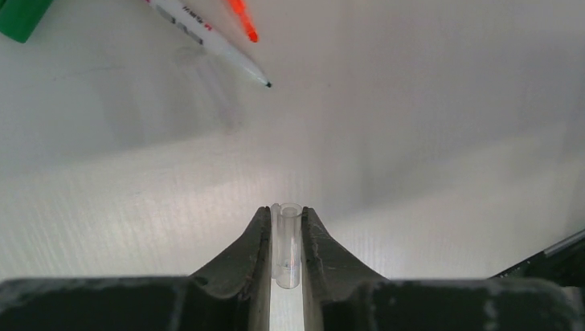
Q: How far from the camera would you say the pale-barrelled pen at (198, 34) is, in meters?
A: The depth is 0.160 meters.
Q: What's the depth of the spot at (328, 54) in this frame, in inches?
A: Looks like 8.0 inches.
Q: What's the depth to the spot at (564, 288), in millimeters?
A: It's 424 millimeters away.
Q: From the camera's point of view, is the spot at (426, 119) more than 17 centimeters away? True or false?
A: true
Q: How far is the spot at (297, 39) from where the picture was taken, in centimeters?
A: The spot at (297, 39) sits about 19.1 centimeters away.
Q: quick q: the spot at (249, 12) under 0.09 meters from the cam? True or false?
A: false
